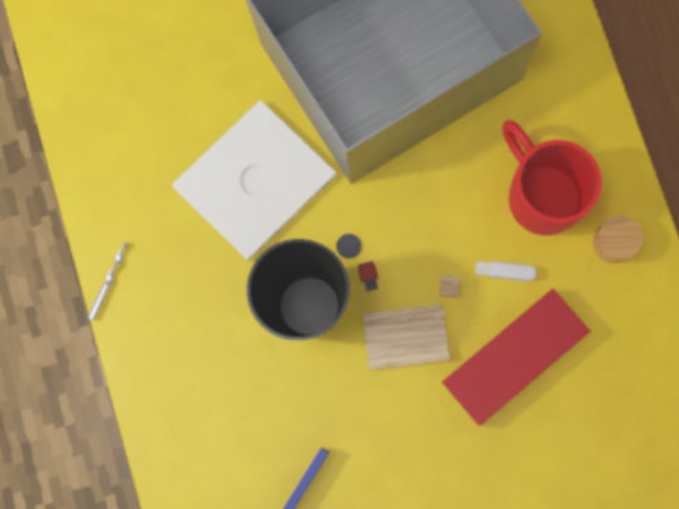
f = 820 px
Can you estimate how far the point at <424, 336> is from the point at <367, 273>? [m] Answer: 0.082m
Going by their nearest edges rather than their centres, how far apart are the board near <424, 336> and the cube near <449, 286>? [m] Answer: 0.008m
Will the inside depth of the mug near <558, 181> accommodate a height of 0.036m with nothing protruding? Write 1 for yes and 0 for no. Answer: 1
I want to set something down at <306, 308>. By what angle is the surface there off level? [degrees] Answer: 0 deg
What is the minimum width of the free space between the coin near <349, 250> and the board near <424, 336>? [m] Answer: 0.058m
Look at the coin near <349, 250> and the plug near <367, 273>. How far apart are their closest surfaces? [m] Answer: 0.009m
